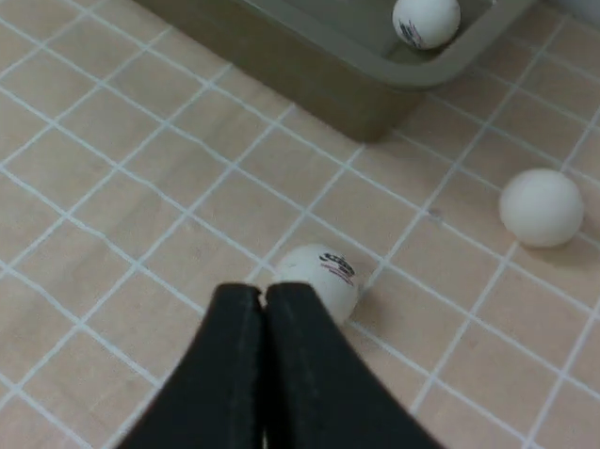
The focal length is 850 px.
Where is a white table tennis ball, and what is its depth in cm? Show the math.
Pixel: (542, 210)
Edge pixels: (541, 168), (541, 247)
Span in pixels = 247 - 168 = 79 px
True span: about 3.9 cm
Depth = focal length * true span / span in pixels = 850 * 3.9 / 79 = 42.0 cm
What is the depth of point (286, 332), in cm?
9.8
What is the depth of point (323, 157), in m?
0.473
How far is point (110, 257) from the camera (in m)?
0.421
